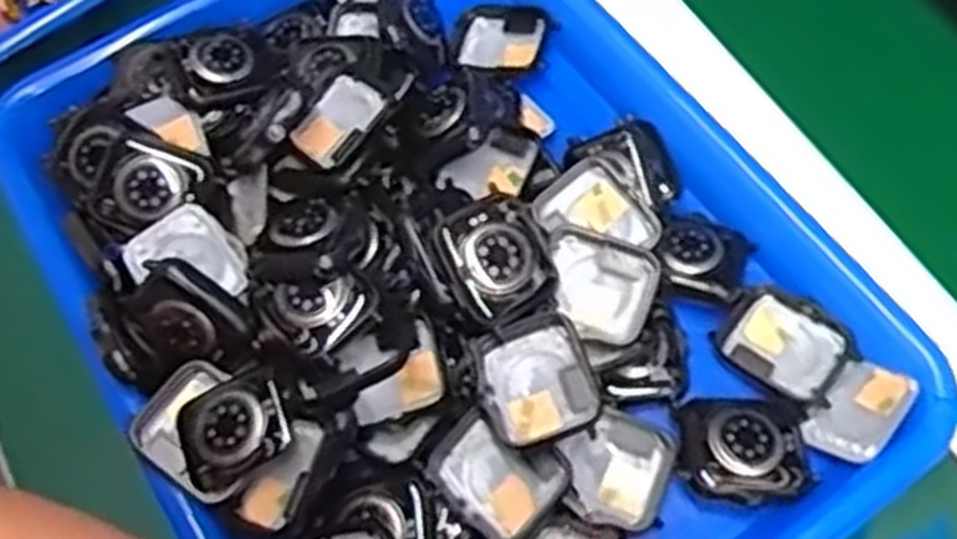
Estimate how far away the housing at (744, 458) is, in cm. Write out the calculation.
Opposite edges: (679, 453), (806, 453)
True size ≈ 4.4 cm
Size in the image = 806 - 679 = 127 px
Focal length ≈ 1040 px
Distance = focal length * true size / size in the image = 1040 * 4.4 / 127 = 36.0 cm
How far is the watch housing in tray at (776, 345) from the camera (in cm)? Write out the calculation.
Opposite edges: (731, 310), (836, 375)
True size ≈ 4.7 cm
Size in the image = sqrt((836 - 731)^2 + (375 - 310)^2) = 123 px
Distance = focal length * true size / size in the image = 1040 * 4.7 / 123 = 39.7 cm
